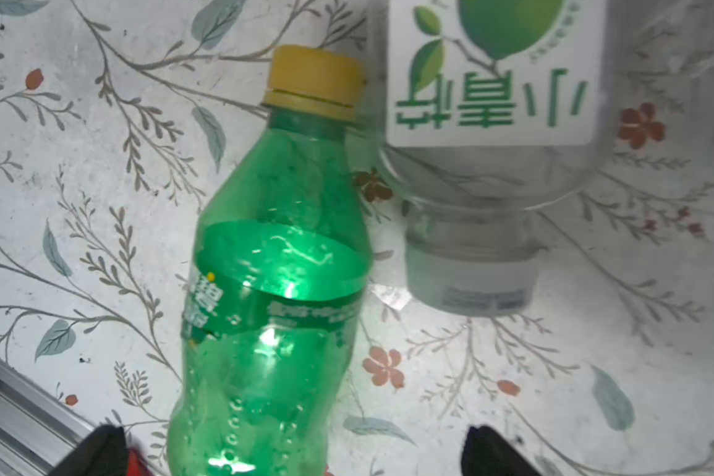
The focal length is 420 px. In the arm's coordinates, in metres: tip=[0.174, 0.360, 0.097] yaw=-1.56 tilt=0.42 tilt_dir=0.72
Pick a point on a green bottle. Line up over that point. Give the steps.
Green bottle: pixel (276, 298)
Going straight down, the gripper lands at: (321, 371)
Offset right in the picture ≈ -0.012 m
Offset up in the picture ≈ 0.023 m
Picture right, in the arm's axes = (cos(yaw), sin(yaw)) = (cos(-1.56), sin(-1.56)) = (0.011, -1.000)
Picture up, in the arm's axes = (-sin(yaw), cos(yaw)) = (1.000, 0.011)
Move = offset right * picture right + offset up * picture up = -0.012 * (0.011, -1.000) + 0.023 * (1.000, 0.011) = (0.023, 0.012) m
Target = tip + move = (0.174, 0.360) + (0.023, 0.012) = (0.197, 0.372) m
Length of the move = sqrt(0.023^2 + 0.012^2) = 0.026 m
Lined up before moving (within 0.02 m)? 0.026 >= 0.02, so no
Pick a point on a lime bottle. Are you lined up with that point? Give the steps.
Lime bottle: pixel (488, 42)
Going straight down, the gripper lands at: (321, 371)
Offset right in the picture ≈ 0.043 m
Offset up in the picture ≈ 0.089 m
Picture right, in the arm's axes = (cos(yaw), sin(yaw)) = (cos(-1.56), sin(-1.56)) = (0.011, -1.000)
Picture up, in the arm's axes = (-sin(yaw), cos(yaw)) = (1.000, 0.011)
Move = offset right * picture right + offset up * picture up = 0.043 * (0.011, -1.000) + 0.089 * (1.000, 0.011) = (0.089, -0.042) m
Target = tip + move = (0.174, 0.360) + (0.089, -0.042) = (0.263, 0.318) m
Length of the move = sqrt(0.089^2 + (-0.042)^2) = 0.098 m
Lined up (within 0.02 m)? 0.098 >= 0.02, so no
